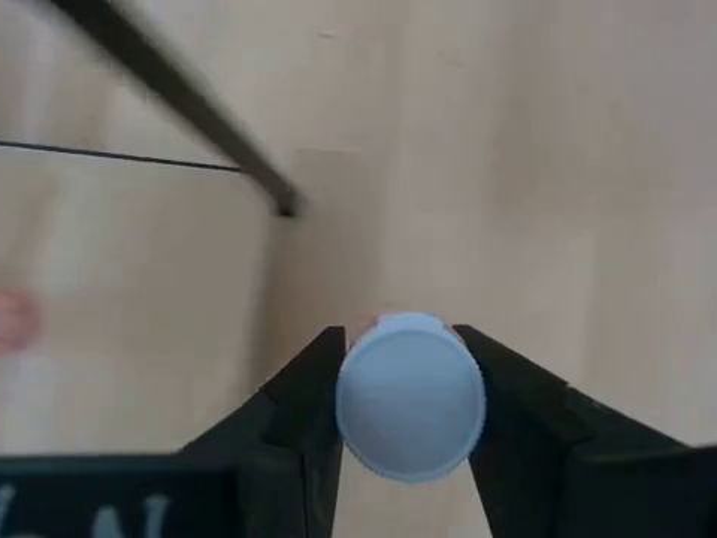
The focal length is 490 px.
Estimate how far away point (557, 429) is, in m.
0.06
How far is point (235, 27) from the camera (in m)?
0.23
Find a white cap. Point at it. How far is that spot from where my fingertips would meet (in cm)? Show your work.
Where the fingertips would meet: at (410, 351), depth ≈ 10.9 cm
White cap: at (410, 387), depth ≈ 7.9 cm
Ahead = object depth - fingertip depth = 7.9 - 10.9 = -3.0 cm
Right of the fingertips ≈ -0.3 cm
Down from the fingertips ≈ 0.1 cm
Straight-line distance = √(ahead² + right² + down²) = √((-3.0)² + (-0.3)² + 0.1²) = 3.0 cm
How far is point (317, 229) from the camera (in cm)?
22.3
